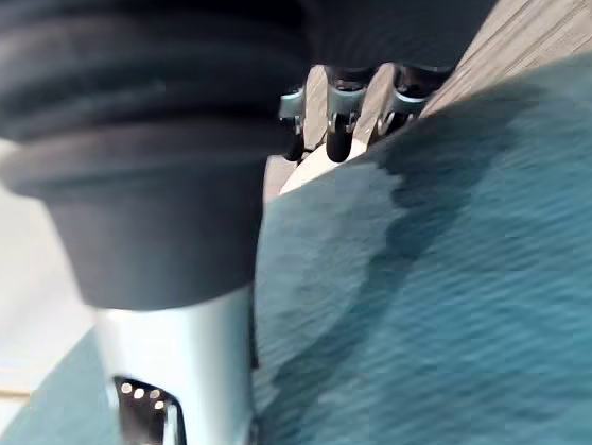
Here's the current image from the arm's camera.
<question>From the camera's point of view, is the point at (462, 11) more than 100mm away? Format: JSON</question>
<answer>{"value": false}</answer>
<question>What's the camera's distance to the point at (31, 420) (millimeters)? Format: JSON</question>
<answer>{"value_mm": 162}</answer>
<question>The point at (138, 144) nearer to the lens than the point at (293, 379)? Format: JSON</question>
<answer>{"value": true}</answer>
